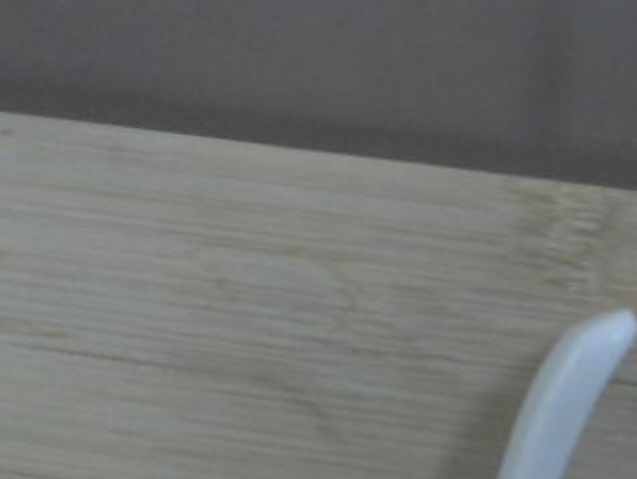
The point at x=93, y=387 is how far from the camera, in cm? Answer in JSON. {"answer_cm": 17.4}
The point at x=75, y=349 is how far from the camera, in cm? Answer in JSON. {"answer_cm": 17.4}
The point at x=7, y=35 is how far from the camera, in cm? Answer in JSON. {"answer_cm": 19.2}
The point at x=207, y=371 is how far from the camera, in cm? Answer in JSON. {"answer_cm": 17.1}
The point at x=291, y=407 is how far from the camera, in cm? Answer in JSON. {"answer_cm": 16.9}
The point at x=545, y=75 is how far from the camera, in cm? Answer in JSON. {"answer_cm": 17.8}
